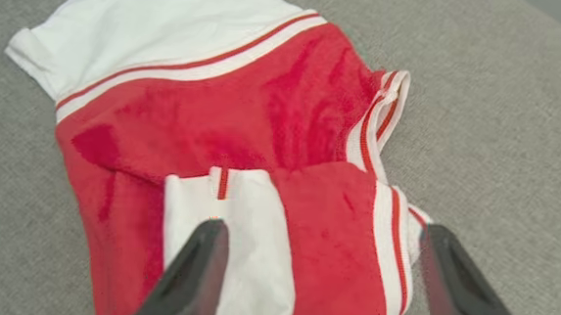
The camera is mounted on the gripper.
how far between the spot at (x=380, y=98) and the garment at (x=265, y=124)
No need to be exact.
60 millimetres
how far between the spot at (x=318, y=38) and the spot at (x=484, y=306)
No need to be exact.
220 millimetres
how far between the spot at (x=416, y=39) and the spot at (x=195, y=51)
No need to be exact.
136 millimetres
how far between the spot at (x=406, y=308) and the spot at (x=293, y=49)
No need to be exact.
152 millimetres
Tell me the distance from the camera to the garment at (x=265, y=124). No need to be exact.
252 millimetres
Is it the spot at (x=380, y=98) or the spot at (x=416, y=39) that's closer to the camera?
the spot at (x=380, y=98)
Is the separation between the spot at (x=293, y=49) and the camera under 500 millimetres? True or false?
true
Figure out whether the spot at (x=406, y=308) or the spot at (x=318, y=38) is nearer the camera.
the spot at (x=406, y=308)
